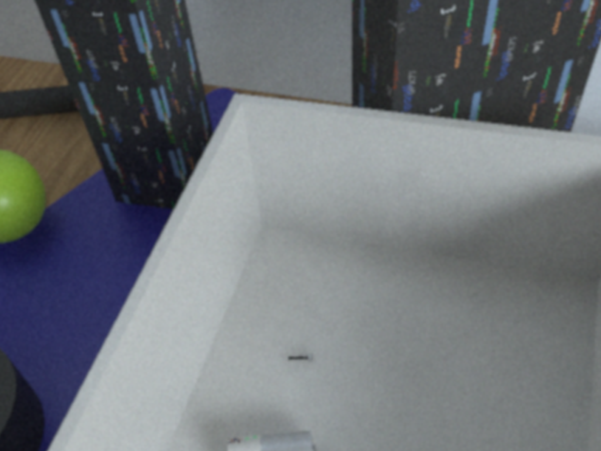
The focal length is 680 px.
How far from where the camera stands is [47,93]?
0.634 m

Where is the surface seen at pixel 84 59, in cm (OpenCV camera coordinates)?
(-14.5, -10.9, 46.1)

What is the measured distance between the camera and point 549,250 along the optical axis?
0.468 metres

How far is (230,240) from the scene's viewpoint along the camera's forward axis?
1.530 ft

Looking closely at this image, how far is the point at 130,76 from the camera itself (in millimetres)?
462

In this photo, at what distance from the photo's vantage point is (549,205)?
0.440 metres

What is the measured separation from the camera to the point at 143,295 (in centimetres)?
34.7

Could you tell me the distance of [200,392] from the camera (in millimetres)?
437

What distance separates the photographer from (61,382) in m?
0.452

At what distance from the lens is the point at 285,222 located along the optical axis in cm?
52.4
